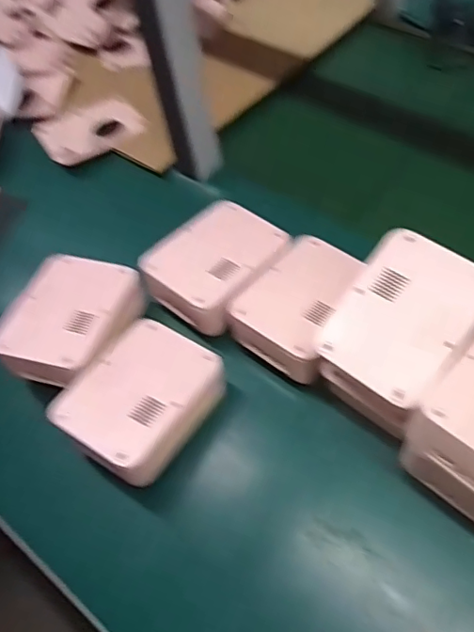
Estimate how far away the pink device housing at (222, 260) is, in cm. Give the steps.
Edge pixels: (245, 208), (170, 311)
True span ≈ 13.0 cm
Apparent span = √((245 - 170)² + (311 - 208)²) = 127 px
Focal length ≈ 540 px
Depth = focal length · true span / apparent span = 540 · 13.0 / 127 = 55.3 cm
